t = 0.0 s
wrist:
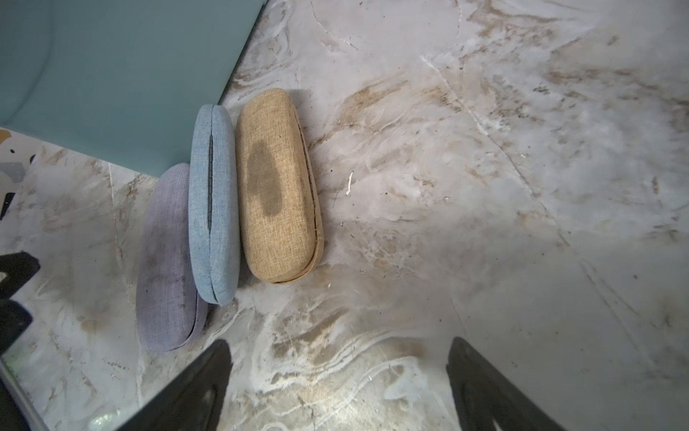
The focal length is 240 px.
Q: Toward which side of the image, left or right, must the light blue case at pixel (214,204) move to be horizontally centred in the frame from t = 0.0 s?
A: right
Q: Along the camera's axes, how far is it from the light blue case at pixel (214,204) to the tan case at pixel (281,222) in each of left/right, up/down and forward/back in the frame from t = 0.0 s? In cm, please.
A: 4.8 centimeters right, then 1.2 centimeters down, then 0.1 centimeters back
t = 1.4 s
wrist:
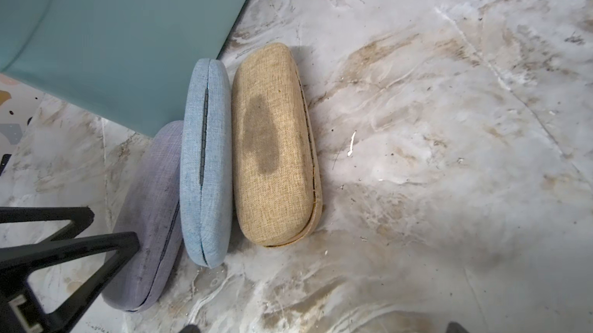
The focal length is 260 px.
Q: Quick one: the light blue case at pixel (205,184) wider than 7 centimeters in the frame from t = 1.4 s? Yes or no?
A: no
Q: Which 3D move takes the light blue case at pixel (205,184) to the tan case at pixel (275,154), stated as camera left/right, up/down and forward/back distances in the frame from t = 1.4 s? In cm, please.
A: 4.7 centimeters right, then 2.0 centimeters up, then 0.1 centimeters forward
